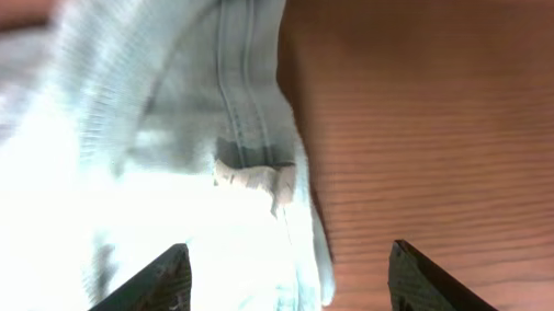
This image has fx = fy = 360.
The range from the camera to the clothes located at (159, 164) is 16.2 cm.
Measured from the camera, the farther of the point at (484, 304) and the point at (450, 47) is the point at (450, 47).
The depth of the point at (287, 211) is 17.6 cm.
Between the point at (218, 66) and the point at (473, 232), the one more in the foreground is the point at (218, 66).
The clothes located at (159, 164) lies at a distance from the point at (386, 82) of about 11.4 cm.
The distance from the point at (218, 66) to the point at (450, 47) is 11.4 cm.
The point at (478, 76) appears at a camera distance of 17.8 cm.
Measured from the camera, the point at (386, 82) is 17.2 cm away.
